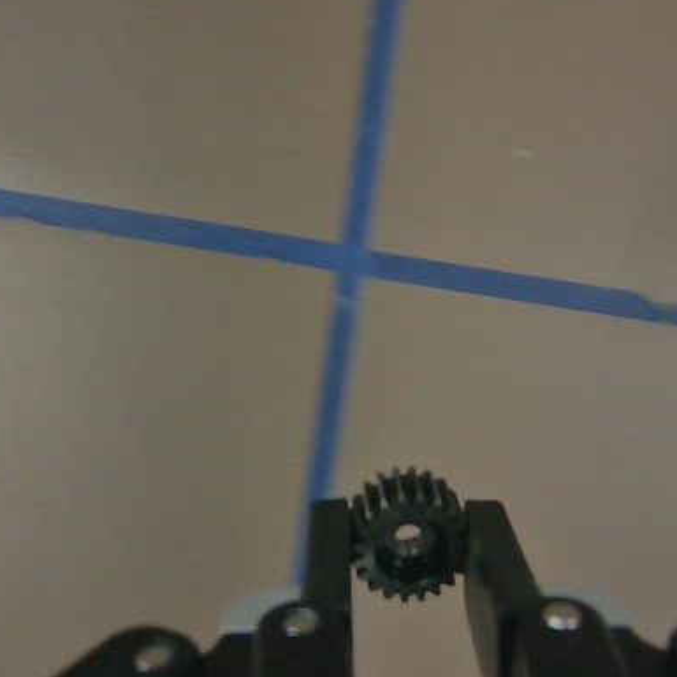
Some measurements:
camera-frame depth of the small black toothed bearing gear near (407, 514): 0.146 m
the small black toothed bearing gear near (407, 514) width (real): 0.019 m
